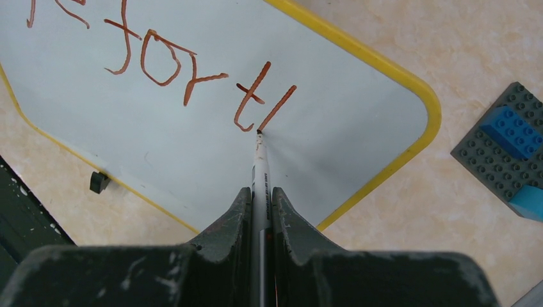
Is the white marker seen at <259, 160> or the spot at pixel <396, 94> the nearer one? the spot at pixel <396, 94>
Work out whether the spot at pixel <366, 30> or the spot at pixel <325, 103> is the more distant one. the spot at pixel <366, 30>
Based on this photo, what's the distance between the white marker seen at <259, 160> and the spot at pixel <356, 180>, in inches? 2.6 inches
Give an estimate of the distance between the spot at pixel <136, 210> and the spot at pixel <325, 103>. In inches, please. 12.0 inches
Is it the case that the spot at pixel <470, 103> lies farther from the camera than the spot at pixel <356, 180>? yes
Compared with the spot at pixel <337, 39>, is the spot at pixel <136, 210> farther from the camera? yes
